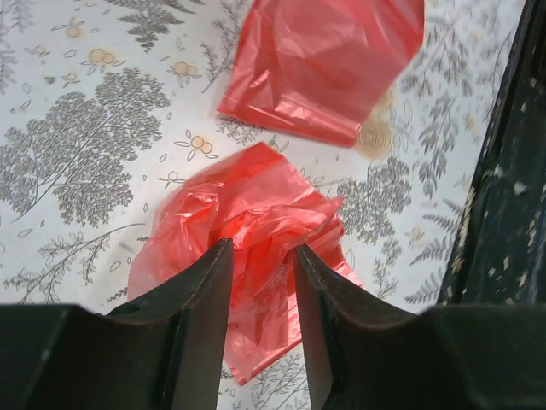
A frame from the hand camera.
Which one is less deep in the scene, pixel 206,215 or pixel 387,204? pixel 206,215
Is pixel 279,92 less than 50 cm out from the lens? yep
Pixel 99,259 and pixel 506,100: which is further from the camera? pixel 506,100
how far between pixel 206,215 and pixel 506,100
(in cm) 35.4
